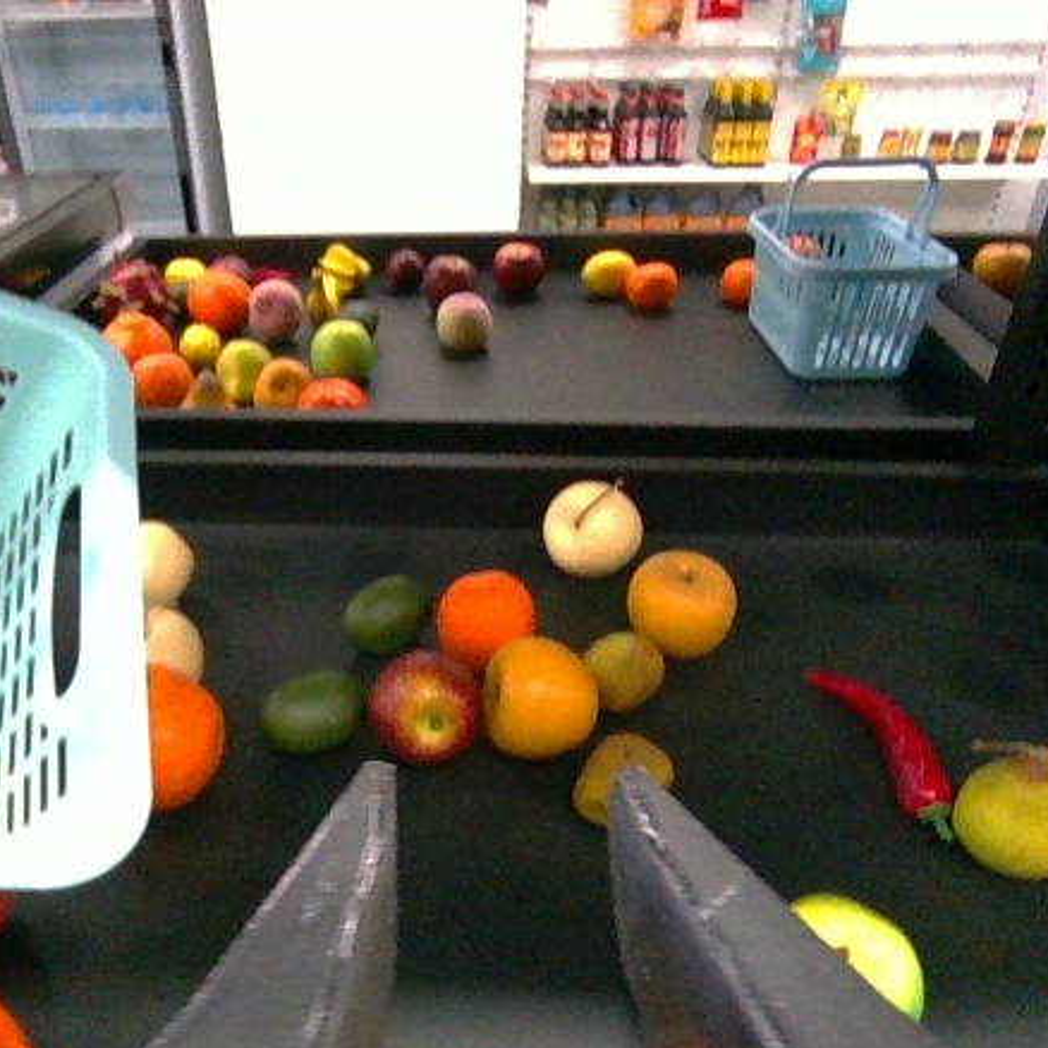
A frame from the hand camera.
How far is the pear at (x=1018, y=809) to the red chilli at (x=886, y=738) in inches? A rough figure will do. Just the number.

5

i need the depth for the red apple at (x=422, y=707)
Use inches. A rough figure will do. Just the number.

26

Determine whether the red apple at (x=422, y=707) is wider than 6 inches.

no

Can you tell how far the green-yellow apple at (x=872, y=946) is from the camera in inches? A rough figure will do. Just the number.

19

